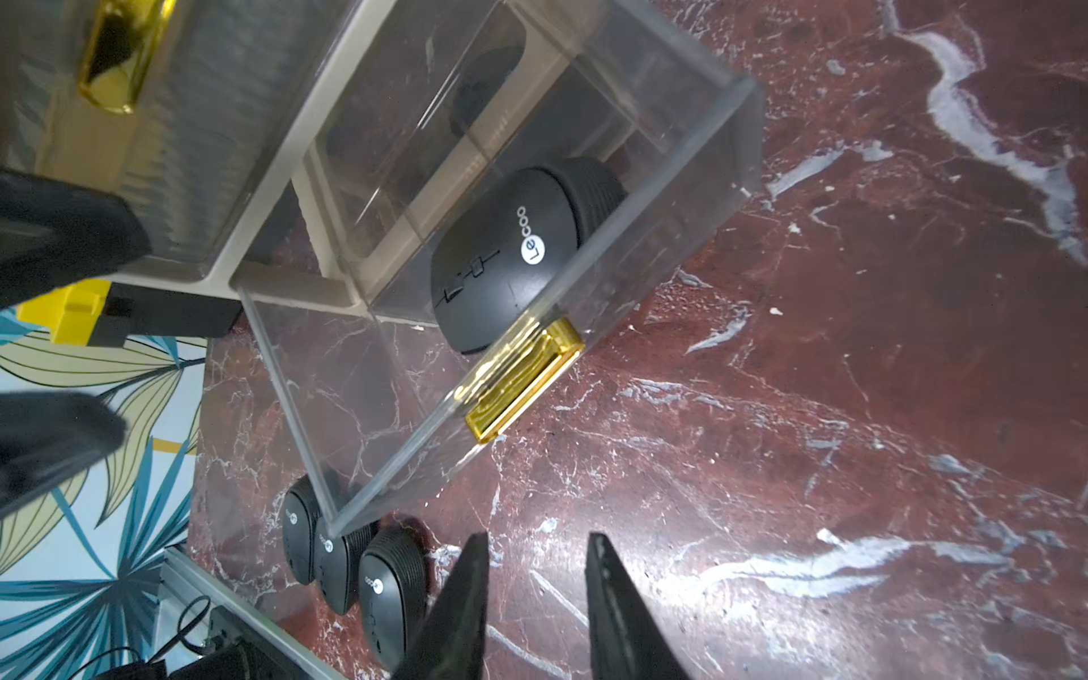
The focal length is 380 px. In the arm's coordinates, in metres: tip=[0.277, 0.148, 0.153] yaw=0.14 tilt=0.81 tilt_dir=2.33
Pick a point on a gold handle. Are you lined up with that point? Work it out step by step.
Gold handle: at (518, 382)
Going straight down, the gripper lands at: (668, 470)
Offset right in the picture ≈ -0.014 m
Offset up in the picture ≈ 0.039 m
Picture right, in the arm's axes = (cos(yaw), sin(yaw)) = (cos(0.14), sin(0.14)) = (0.990, 0.140)
Picture up, in the arm's axes = (-sin(yaw), cos(yaw)) = (-0.140, 0.990)
Move = offset right * picture right + offset up * picture up = -0.014 * (0.990, 0.140) + 0.039 * (-0.140, 0.990) = (-0.019, 0.037) m
Goal = tip + move = (0.277, 0.148) + (-0.019, 0.037) = (0.258, 0.185) m
Length of the move = sqrt((-0.019)^2 + 0.037^2) = 0.042 m
Lined up (within 0.02 m)? 0.042 >= 0.02, so no
